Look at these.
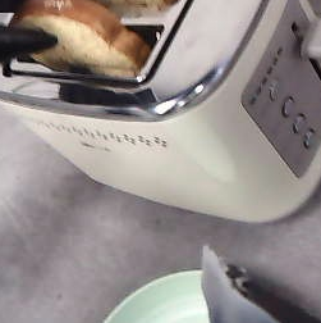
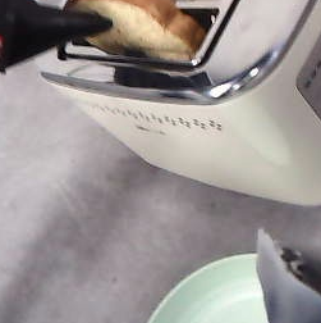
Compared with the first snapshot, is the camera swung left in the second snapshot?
yes
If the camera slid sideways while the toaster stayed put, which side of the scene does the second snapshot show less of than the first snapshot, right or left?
right
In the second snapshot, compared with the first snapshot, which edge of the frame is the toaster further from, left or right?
left
